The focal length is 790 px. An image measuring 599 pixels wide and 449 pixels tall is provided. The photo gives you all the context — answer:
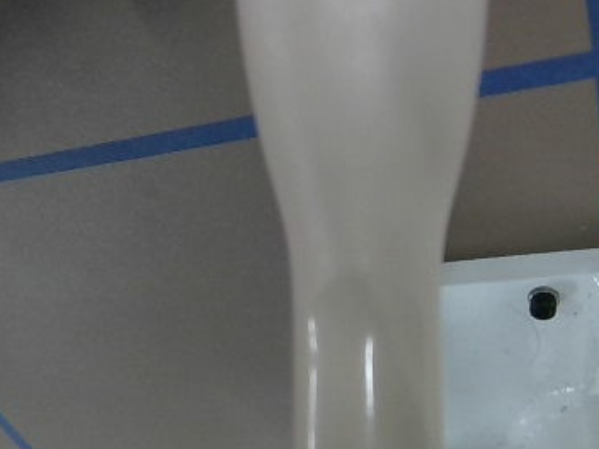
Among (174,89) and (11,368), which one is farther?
(11,368)

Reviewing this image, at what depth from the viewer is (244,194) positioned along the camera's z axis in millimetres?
329

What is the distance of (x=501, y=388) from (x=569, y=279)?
0.07m

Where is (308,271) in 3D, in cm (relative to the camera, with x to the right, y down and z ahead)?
(0.2, 0.8, 13.3)

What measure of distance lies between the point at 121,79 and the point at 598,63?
0.17 m

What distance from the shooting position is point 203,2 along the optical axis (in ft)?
0.90

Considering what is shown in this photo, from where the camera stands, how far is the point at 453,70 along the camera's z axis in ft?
0.48

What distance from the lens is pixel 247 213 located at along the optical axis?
0.34 metres

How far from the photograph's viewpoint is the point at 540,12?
24.8cm

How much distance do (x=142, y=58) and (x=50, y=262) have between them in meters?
0.14

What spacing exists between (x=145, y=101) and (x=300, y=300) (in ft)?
0.64

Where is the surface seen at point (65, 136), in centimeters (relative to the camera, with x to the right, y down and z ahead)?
(-9.9, -3.7, 33.2)

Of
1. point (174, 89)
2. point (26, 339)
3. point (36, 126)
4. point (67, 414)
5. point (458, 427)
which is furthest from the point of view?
point (67, 414)

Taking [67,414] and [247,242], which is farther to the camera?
[67,414]

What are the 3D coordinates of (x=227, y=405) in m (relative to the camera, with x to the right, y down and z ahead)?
(-0.040, 0.101, 0.437)

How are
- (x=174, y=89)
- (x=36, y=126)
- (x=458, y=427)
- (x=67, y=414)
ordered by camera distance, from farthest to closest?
(x=67, y=414)
(x=458, y=427)
(x=36, y=126)
(x=174, y=89)

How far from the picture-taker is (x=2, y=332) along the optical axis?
444 millimetres

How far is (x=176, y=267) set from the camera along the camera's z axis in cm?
37.0

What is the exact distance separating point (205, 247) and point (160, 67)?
9.2 centimetres

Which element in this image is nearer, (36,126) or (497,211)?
(497,211)

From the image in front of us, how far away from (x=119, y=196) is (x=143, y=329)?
9.1cm

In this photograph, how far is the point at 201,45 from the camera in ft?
0.94

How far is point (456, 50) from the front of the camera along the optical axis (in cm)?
14.8
